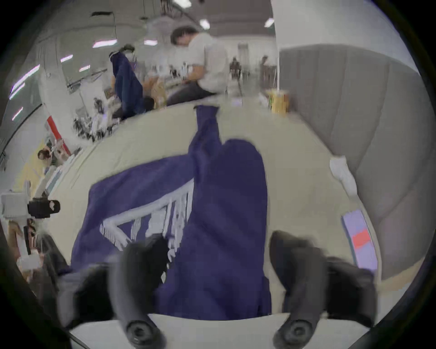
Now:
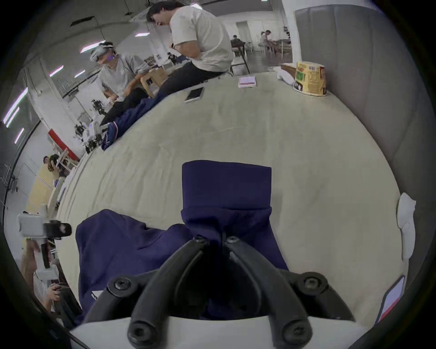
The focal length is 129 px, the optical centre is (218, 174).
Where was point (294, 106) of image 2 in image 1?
[262, 119]
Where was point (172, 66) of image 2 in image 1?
[172, 80]
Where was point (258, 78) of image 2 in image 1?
[244, 101]
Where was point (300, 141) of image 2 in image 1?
[259, 134]
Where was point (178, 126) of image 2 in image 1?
[187, 125]
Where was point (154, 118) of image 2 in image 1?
[166, 119]
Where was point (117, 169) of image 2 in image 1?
[137, 146]
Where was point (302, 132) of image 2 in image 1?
[261, 131]
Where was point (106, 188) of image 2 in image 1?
[127, 158]
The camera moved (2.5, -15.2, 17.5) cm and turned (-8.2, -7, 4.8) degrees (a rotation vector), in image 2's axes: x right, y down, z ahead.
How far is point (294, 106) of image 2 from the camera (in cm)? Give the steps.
Match in image 1: (262, 119)
Lens distortion: too large to triangulate
Depth ≈ 28.4 cm
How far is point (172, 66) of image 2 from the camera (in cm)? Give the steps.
Match in image 1: (172, 80)
Lens distortion: too large to triangulate
Depth ≈ 535.6 cm
